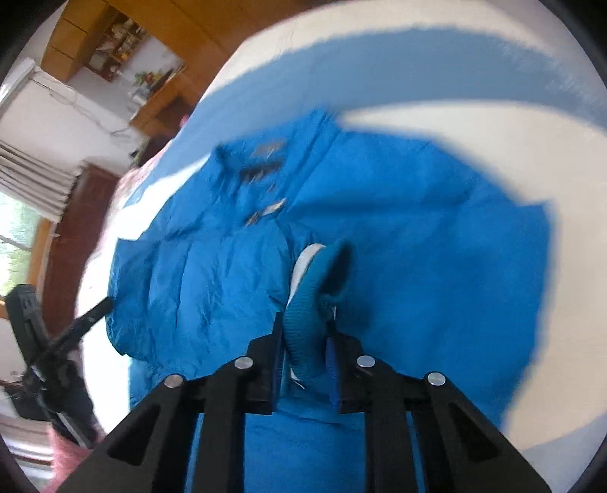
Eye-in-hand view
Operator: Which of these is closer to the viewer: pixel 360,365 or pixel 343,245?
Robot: Pixel 360,365.
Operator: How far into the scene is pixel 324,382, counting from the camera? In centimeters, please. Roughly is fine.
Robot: 13 centimeters.
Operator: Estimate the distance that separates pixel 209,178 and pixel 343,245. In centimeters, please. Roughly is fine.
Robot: 21 centimeters.
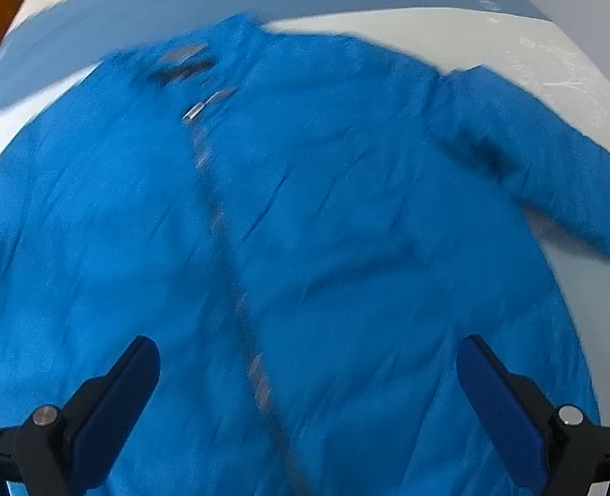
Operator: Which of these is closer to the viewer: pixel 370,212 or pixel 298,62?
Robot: Pixel 370,212.
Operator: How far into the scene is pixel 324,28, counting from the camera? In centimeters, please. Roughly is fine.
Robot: 34 centimeters.
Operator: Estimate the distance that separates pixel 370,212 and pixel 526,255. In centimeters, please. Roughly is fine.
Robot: 12 centimeters.
